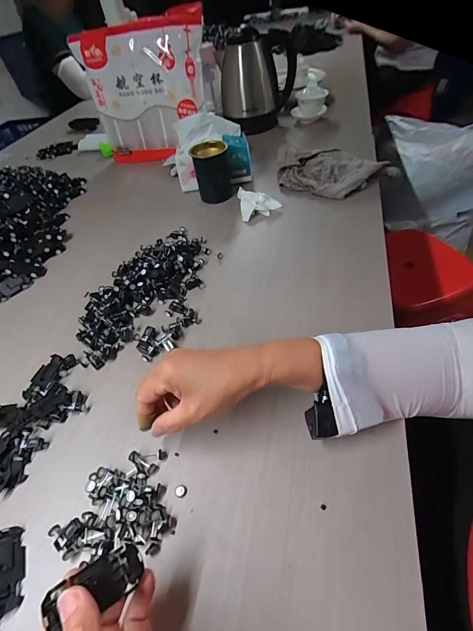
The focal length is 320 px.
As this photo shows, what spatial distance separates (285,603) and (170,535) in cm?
11.1

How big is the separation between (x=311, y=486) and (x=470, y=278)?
76.6 cm

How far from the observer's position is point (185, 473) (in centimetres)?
33.0

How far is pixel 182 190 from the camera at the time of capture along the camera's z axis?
740mm

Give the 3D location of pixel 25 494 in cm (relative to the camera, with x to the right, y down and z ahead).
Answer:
(-22.0, 18.7, 33.5)

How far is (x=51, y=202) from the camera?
2.452 ft

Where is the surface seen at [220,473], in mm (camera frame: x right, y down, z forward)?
(-16, 160, 326)

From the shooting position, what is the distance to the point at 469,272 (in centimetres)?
82.6

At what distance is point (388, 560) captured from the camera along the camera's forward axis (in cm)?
26.4

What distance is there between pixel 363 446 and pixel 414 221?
3.303ft

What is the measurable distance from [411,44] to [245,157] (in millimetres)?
1308

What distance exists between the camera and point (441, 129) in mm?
1017

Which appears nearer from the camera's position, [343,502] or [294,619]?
[294,619]

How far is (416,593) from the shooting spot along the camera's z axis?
0.815ft

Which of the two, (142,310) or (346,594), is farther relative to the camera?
(142,310)

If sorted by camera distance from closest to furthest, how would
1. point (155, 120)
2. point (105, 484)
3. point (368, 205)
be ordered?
point (105, 484) < point (368, 205) < point (155, 120)

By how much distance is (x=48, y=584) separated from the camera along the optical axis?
28.1cm

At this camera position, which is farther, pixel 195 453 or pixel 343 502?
pixel 195 453

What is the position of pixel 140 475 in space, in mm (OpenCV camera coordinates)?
(-98, 163, 328)

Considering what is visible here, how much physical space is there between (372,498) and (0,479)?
37.4 centimetres

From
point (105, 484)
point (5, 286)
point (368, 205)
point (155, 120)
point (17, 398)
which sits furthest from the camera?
point (155, 120)

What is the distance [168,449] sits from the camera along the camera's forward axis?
0.35 m

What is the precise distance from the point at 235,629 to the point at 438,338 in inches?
12.20
